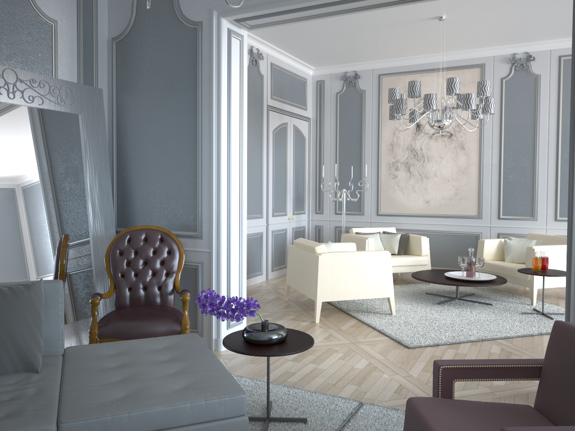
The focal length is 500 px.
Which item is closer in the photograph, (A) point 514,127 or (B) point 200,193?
(B) point 200,193

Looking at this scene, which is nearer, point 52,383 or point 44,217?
point 52,383

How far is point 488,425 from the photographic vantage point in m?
1.53

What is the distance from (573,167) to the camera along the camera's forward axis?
7.90 ft

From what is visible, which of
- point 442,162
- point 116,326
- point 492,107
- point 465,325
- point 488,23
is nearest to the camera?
point 116,326

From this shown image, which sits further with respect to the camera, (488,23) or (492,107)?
(488,23)

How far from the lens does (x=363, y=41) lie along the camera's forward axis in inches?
220

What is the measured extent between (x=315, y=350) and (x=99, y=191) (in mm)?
1844

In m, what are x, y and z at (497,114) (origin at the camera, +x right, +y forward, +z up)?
(2.46, 5.84, 1.09)

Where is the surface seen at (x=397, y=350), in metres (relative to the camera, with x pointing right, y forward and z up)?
(0.74, 3.34, -0.96)

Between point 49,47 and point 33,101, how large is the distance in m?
0.42

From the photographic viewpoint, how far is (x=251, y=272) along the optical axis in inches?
221

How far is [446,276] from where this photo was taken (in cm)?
486

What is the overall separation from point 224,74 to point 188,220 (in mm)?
1005

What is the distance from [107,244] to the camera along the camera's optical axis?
3.49m

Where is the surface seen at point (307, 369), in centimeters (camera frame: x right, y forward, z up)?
(12, 297, -97)

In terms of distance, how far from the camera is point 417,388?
106 inches

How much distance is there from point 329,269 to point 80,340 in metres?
1.92

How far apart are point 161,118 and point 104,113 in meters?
0.45

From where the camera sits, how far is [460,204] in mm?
6050

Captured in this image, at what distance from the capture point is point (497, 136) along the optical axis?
5841 millimetres

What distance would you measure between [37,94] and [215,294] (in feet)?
6.04

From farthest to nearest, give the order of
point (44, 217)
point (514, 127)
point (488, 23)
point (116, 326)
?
point (514, 127), point (488, 23), point (44, 217), point (116, 326)
